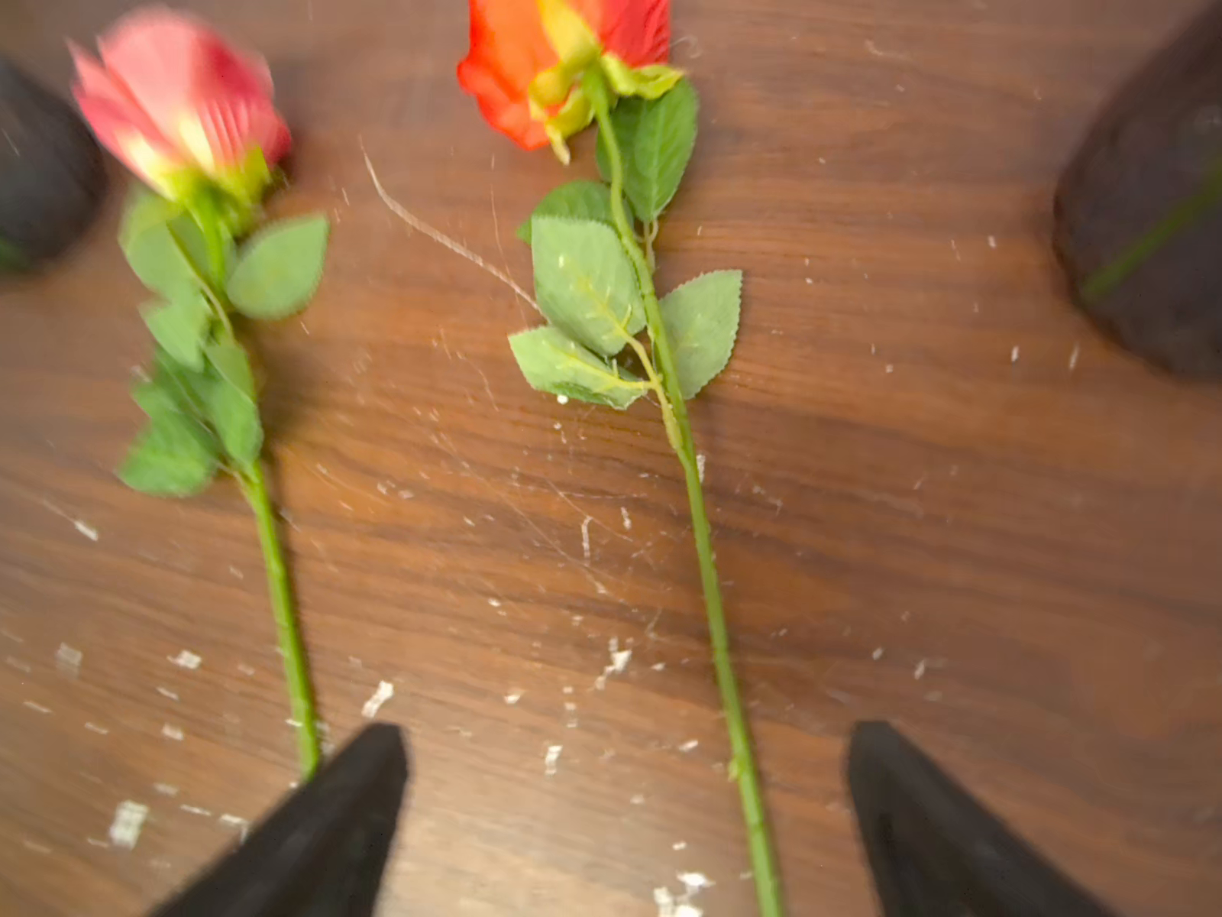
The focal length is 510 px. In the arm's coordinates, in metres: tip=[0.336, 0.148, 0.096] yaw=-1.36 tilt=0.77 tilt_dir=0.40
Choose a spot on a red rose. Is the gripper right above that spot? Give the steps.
Red rose: at (561, 48)
Spot straight below the gripper: (643, 695)
Gap right in the picture ≈ -0.020 m
Gap up in the picture ≈ 0.211 m
Picture right, in the arm's axes = (cos(yaw), sin(yaw)) = (cos(-1.36), sin(-1.36)) = (0.209, -0.978)
Picture up, in the arm's axes = (-sin(yaw), cos(yaw)) = (0.978, 0.209)
Move = gap right * picture right + gap up * picture up = -0.020 * (0.209, -0.978) + 0.211 * (0.978, 0.209) = (0.202, 0.064) m
Goal = tip + move = (0.336, 0.148) + (0.202, 0.064) = (0.538, 0.212) m
Length of the move = sqrt(0.202^2 + 0.064^2) = 0.212 m
Lined up (within 0.02 m)? 0.212 >= 0.02, so no
